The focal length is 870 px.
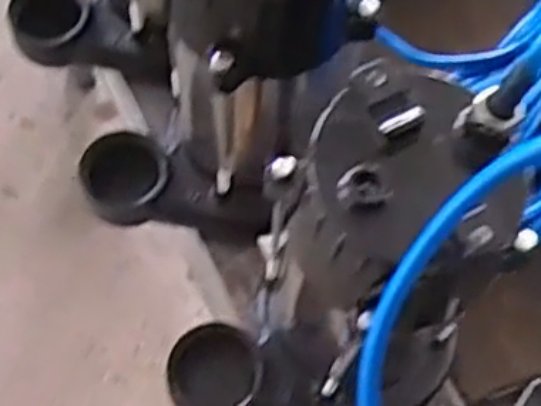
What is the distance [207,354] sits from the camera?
1.640 ft

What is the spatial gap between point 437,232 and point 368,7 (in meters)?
0.147

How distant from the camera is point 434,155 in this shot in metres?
0.331

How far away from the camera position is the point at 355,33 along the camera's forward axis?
414mm

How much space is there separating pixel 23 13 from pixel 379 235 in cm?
35.9

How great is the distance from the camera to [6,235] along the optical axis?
1.376 m

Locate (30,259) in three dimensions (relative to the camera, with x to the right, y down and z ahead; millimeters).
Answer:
(-371, 86, 1356)

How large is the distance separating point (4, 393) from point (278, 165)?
105.5cm

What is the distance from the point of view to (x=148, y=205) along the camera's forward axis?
1.748 feet

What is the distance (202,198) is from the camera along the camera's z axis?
53.9 cm

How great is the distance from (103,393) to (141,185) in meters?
0.844

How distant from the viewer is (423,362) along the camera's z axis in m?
0.497

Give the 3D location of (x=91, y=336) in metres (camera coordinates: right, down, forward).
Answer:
(-0.268, 0.199, 1.322)

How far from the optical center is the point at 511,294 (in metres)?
0.551

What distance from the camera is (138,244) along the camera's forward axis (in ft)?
4.411

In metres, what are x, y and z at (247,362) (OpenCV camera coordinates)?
(-0.013, 0.090, 0.504)
